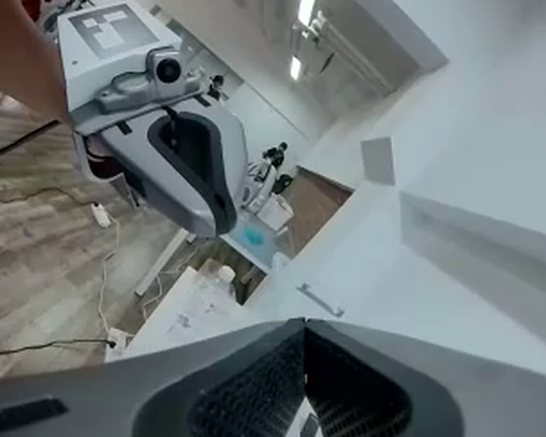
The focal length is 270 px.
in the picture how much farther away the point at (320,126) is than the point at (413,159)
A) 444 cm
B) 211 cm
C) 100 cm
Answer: A
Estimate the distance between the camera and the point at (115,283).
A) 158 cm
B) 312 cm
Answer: A
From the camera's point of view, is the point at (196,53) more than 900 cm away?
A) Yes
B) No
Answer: B
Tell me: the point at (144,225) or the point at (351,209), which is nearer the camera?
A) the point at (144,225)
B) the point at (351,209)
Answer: B
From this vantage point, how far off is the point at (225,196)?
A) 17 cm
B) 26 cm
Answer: A
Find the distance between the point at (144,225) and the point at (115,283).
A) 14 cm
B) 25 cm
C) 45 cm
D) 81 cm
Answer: D
